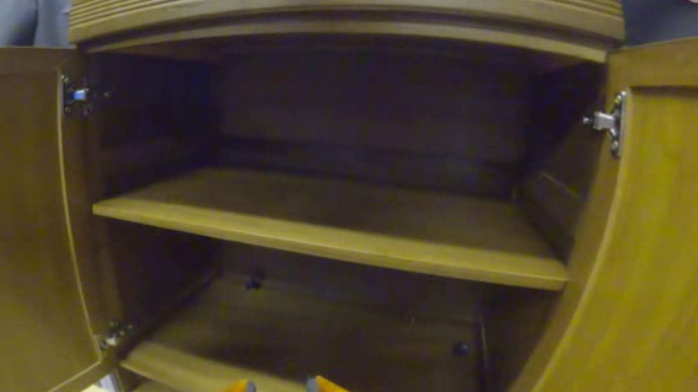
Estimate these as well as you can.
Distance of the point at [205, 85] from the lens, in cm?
about 50.3 cm
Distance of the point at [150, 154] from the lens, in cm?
about 41.8 cm
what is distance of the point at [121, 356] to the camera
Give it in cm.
about 39.1 cm
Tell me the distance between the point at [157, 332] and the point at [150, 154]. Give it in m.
about 0.271 m
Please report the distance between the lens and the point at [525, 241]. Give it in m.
about 0.316 m
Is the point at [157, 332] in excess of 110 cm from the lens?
no
